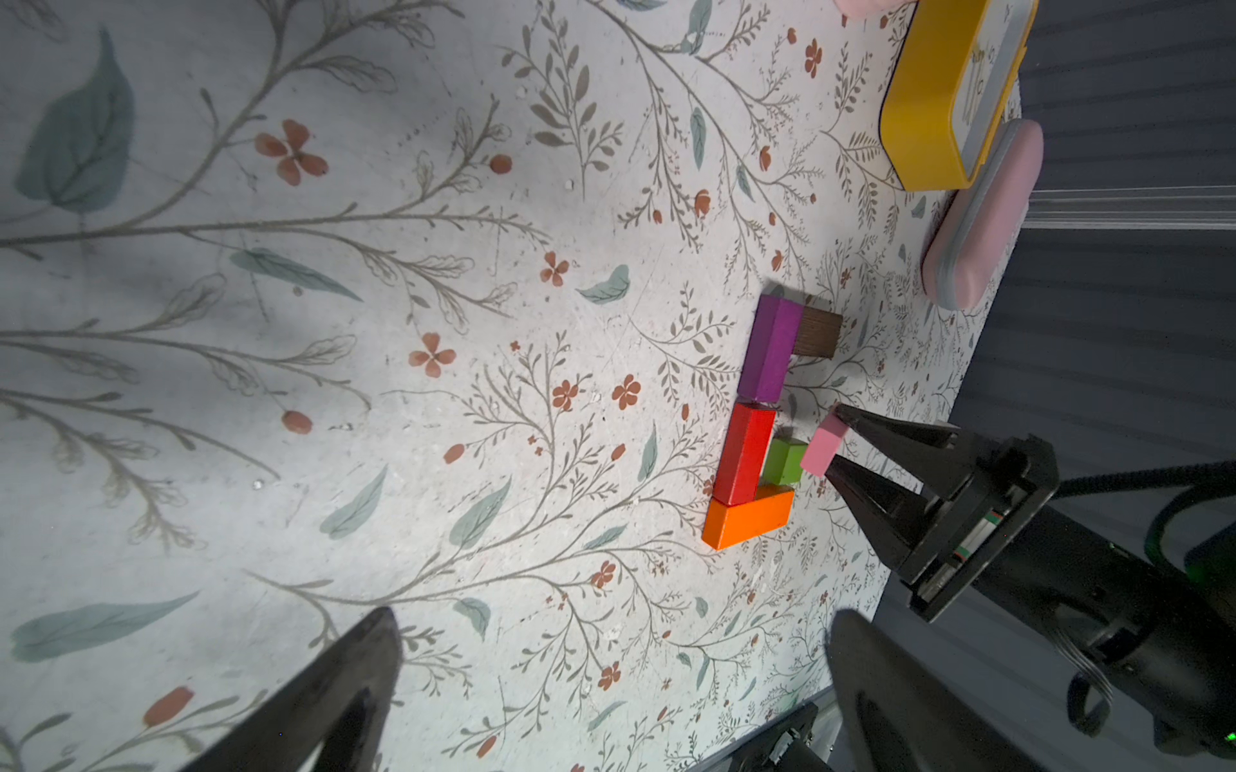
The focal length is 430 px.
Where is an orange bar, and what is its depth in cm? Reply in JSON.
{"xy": [746, 523], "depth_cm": 28.7}
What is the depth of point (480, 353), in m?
0.157
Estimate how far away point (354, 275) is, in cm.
12.7
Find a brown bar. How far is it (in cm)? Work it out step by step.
Pixel: (818, 335)
Edge pixels: (813, 356), (823, 311)
Apparent size = √((823 - 813)² + (356 - 311)²) = 46 px
True size ≈ 2.8 cm
Depth = focal length · true size / apparent size = 430 · 2.8 / 46 = 26.2 cm
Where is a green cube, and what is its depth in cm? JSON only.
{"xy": [783, 461], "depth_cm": 30.4}
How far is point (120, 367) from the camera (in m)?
0.102
